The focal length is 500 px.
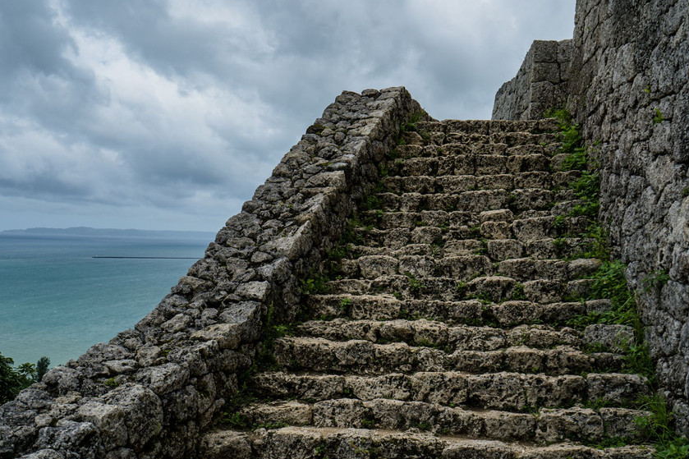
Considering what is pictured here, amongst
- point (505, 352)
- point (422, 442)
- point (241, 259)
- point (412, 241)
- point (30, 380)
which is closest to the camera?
point (422, 442)

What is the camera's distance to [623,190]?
4.34 m

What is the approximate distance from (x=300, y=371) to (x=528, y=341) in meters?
1.76

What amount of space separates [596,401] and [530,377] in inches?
16.9

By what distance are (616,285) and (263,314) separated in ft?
9.39

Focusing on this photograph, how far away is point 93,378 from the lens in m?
3.23

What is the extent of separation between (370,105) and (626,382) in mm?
4638

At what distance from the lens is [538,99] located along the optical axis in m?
8.42

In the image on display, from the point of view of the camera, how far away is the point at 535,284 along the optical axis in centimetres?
433

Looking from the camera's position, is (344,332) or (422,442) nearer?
(422,442)

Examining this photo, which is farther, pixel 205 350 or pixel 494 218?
pixel 494 218

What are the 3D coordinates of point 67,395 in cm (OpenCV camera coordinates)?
(-171, 103, 308)

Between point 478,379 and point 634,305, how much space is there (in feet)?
4.48

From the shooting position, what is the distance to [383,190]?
240 inches

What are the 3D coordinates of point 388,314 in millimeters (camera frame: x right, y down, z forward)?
(369, 721, 4270)

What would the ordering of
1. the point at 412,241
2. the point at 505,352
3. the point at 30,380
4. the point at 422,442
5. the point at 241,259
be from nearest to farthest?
the point at 422,442, the point at 505,352, the point at 241,259, the point at 412,241, the point at 30,380

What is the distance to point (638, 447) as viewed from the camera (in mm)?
3007

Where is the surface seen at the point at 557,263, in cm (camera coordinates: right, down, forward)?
(191, 31, 451)

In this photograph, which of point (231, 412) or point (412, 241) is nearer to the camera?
point (231, 412)

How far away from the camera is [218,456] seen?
325 cm

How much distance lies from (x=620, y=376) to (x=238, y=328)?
267 cm

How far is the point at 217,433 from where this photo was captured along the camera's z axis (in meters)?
3.35

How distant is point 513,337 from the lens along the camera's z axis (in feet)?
12.7
